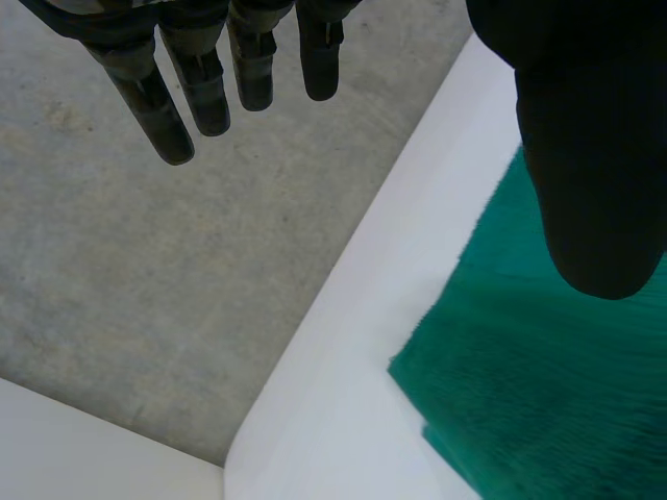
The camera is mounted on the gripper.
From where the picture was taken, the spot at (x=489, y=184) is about 372mm away.
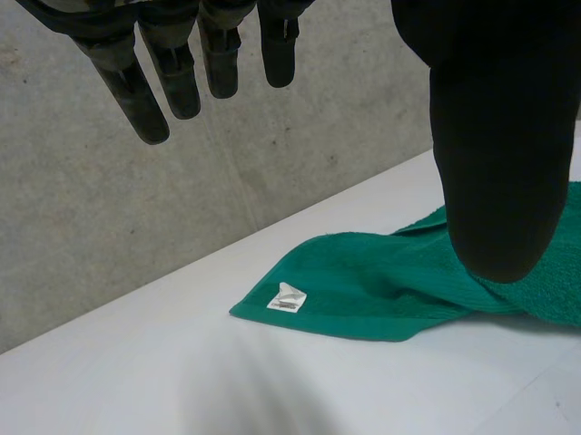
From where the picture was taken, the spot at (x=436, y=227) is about 429mm away.
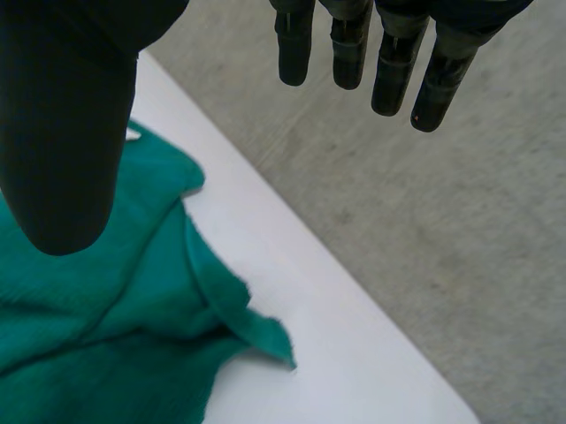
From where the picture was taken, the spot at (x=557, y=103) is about 510mm away.
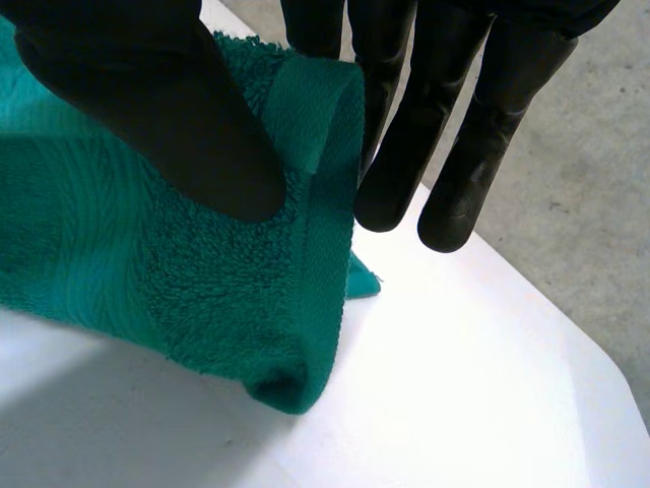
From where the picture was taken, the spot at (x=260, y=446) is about 166mm away.
